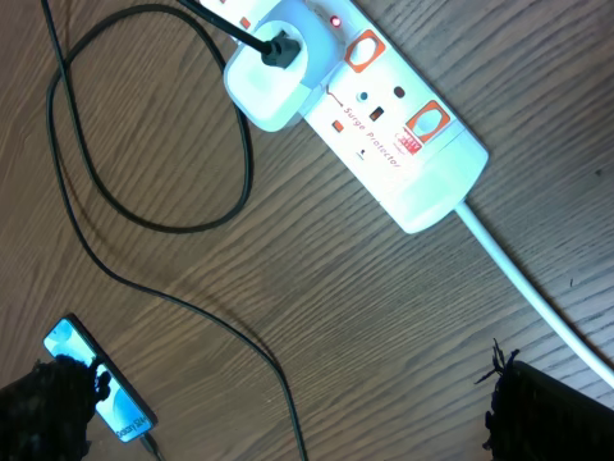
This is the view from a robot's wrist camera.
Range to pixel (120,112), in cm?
34.5 centimetres

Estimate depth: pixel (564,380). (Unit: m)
0.278 metres

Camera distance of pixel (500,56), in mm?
233 millimetres

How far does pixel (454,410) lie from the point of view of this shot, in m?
0.316 metres

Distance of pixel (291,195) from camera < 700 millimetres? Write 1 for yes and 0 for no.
1

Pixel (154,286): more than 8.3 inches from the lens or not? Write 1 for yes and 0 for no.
1

